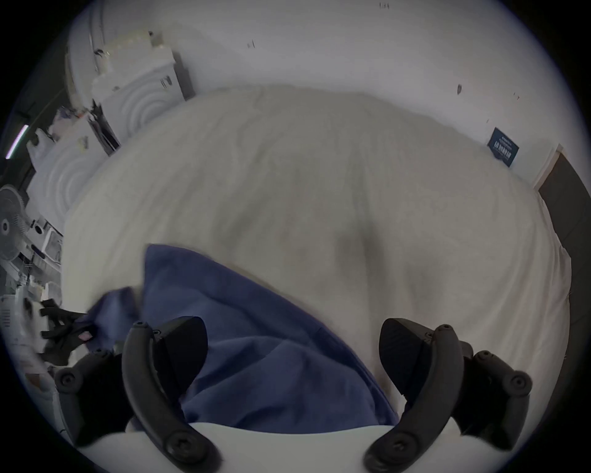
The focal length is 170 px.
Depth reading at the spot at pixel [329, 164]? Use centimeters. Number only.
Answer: 22.1
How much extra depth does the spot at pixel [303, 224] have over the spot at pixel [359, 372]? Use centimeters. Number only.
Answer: 7.7
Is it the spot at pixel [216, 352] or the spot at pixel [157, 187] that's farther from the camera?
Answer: spot at pixel [157, 187]
